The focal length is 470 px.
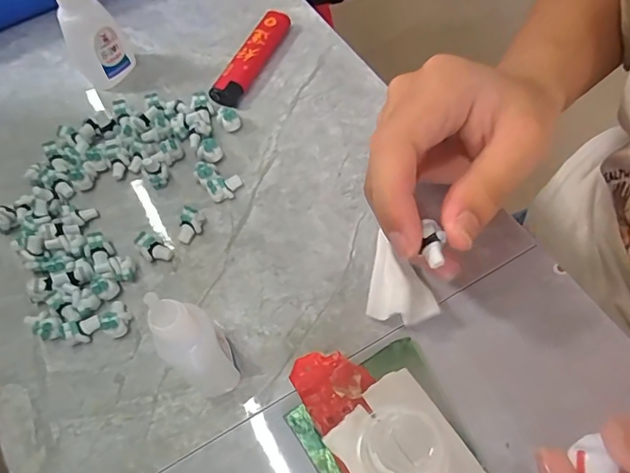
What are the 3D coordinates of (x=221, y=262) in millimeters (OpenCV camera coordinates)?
(-50, 15, 251)

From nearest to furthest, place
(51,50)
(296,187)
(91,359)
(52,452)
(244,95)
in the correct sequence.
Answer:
1. (52,452)
2. (91,359)
3. (296,187)
4. (244,95)
5. (51,50)

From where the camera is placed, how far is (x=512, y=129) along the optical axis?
0.191 meters

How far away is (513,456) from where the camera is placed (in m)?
0.188

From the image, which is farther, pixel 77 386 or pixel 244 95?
pixel 244 95

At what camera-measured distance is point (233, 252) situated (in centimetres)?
25.4

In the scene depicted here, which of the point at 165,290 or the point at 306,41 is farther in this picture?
the point at 306,41

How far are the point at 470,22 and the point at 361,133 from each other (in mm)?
1461

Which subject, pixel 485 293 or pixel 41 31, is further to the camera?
pixel 41 31

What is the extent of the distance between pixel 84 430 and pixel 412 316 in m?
0.162

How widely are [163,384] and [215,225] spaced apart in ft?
0.297

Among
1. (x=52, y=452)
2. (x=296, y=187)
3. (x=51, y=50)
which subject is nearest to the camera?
(x=52, y=452)

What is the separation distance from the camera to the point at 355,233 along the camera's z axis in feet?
0.826

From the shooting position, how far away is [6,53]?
35.7 centimetres

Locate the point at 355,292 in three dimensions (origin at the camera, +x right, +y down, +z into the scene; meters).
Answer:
(0.020, 0.029, 0.234)

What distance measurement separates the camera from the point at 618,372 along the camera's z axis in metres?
0.204

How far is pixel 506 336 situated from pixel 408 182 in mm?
94

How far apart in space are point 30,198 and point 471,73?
0.242 m

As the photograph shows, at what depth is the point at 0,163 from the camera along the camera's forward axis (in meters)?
0.304

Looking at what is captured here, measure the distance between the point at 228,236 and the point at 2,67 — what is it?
0.229 m

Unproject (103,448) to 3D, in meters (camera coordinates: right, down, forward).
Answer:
(-0.098, 0.098, 0.205)

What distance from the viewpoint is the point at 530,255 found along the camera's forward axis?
0.772 feet

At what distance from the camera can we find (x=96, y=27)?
11.90 inches
